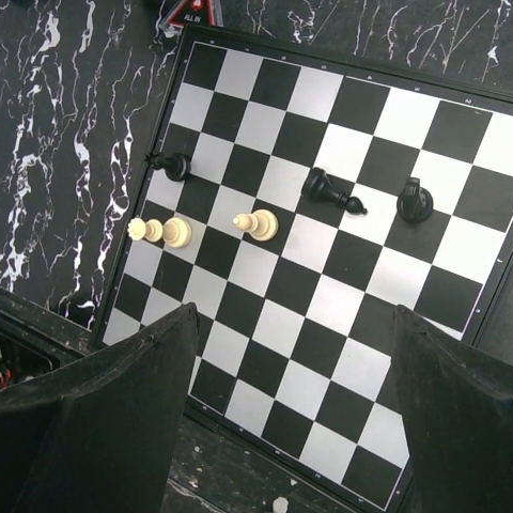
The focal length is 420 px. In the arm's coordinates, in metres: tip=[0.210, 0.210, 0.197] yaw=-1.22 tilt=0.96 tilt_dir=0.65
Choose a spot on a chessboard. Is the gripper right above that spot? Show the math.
Chessboard: at (296, 307)
Going straight down, the gripper lands at: (381, 295)
Error right in the picture ≈ -0.065 m
Error up in the picture ≈ -0.010 m
Picture right, in the arm's axes = (cos(yaw), sin(yaw)) = (cos(-1.22), sin(-1.22)) = (0.344, -0.939)
Picture up, in the arm's axes = (-sin(yaw), cos(yaw)) = (0.939, 0.344)
Move = error right · picture right + error up · picture up = -0.065 · (0.344, -0.939) + (-0.010) · (0.939, 0.344) = (-0.032, 0.058) m
New position = tip + move = (0.210, 0.210) + (-0.032, 0.058) = (0.178, 0.268) m
Length of the move = √((-0.032)² + 0.058²) = 0.066 m
Lined up (within 0.02 m)? 0.066 ≥ 0.02, so no
